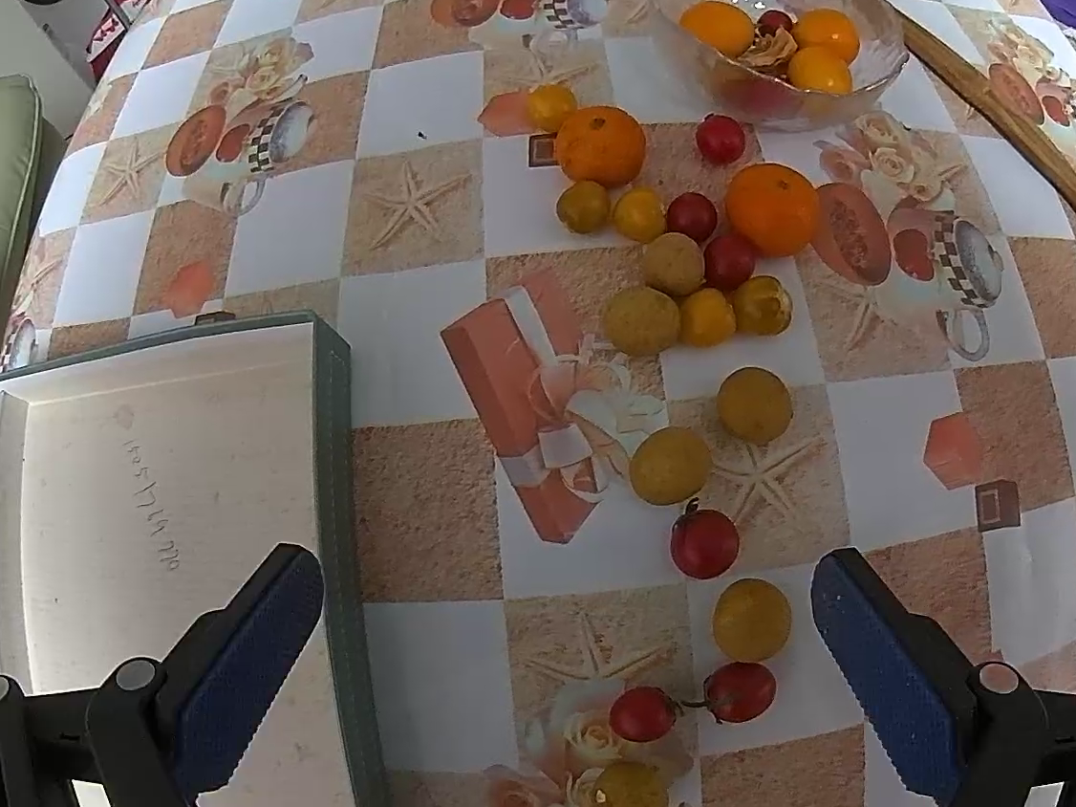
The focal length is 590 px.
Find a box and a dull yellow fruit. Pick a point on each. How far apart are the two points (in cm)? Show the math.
Box: pixel (140, 475), depth ≈ 20.5 cm
Dull yellow fruit: pixel (672, 467), depth ≈ 18.6 cm
Offset across the image ≈ 21.8 cm
Depth offset = 20.5 - 18.6 = 1.9 cm
Distance = √(offset across the image² + depth offset²) = √(21.8² + 1.9²) = 21.9 cm
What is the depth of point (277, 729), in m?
0.175
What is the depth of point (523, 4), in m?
0.286
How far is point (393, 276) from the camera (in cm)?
23.4
